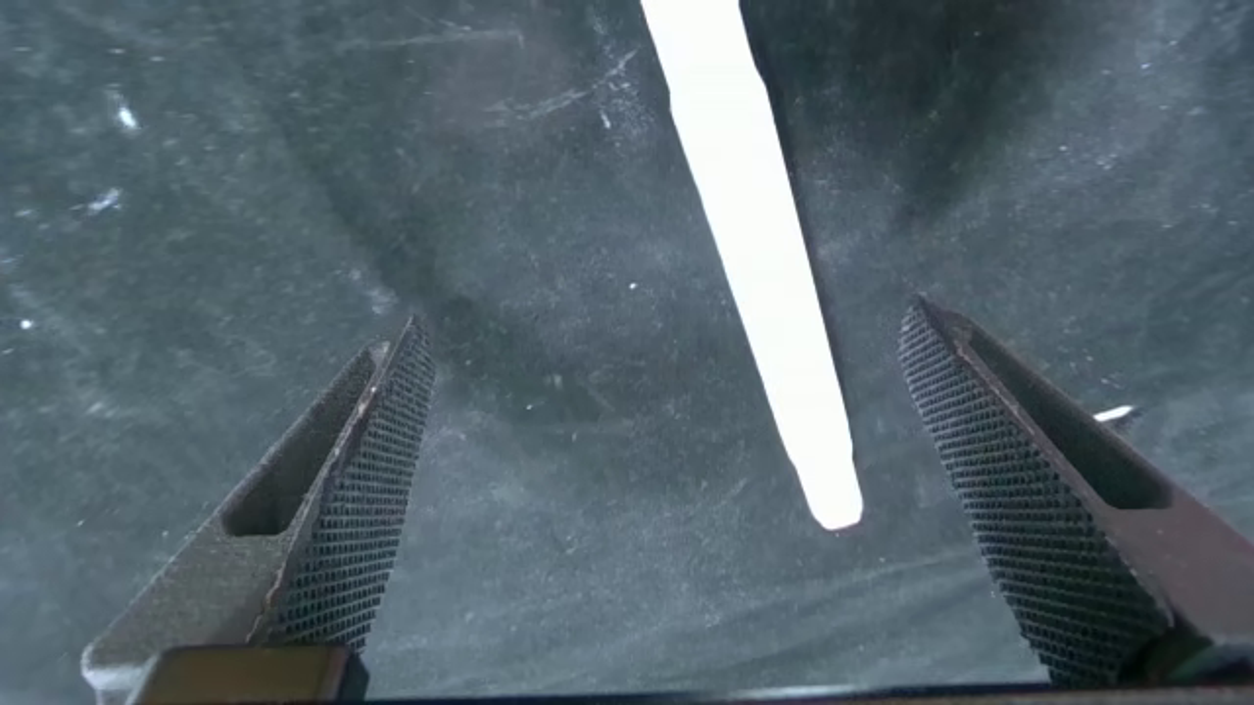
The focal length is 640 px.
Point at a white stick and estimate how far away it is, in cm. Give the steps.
Location: (755, 255)
Edges: (724, 270), (806, 246)
Size in the image = √((806 - 724)² + (270 - 246)²) = 85 px
Actual size ≈ 1.7 cm
Distance = focal length · actual size / size in the image = 640 · 1.7 / 85 = 12.8 cm
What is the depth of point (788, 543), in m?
0.19
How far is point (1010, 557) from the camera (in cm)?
8.6
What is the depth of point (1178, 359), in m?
0.16
